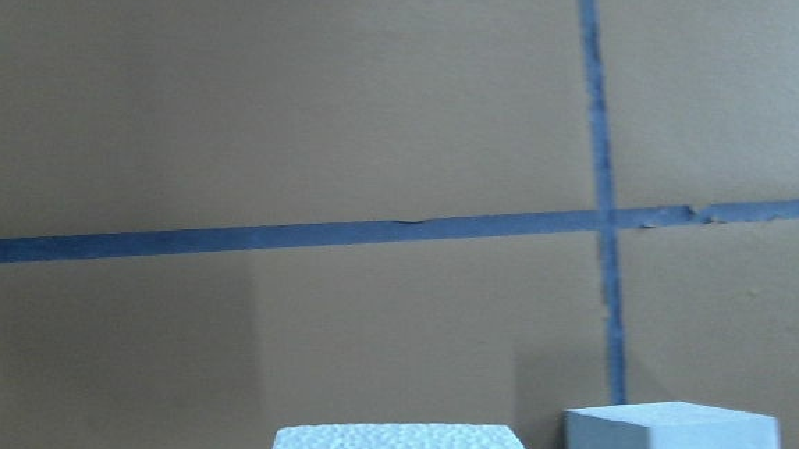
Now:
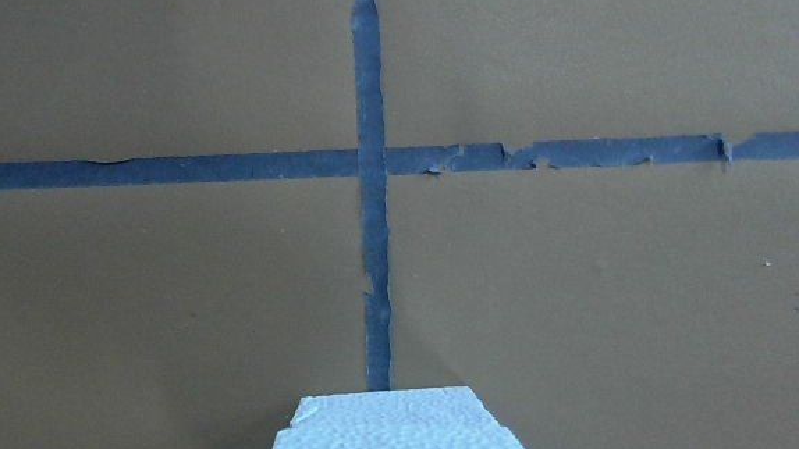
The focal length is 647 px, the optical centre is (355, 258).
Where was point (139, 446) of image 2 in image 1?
out of view
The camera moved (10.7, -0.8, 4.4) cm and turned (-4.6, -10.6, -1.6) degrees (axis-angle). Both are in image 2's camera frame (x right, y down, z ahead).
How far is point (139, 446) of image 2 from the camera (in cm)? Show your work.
In image 1: out of view, so can't triangulate
Depth by eye ≈ 23.5 cm
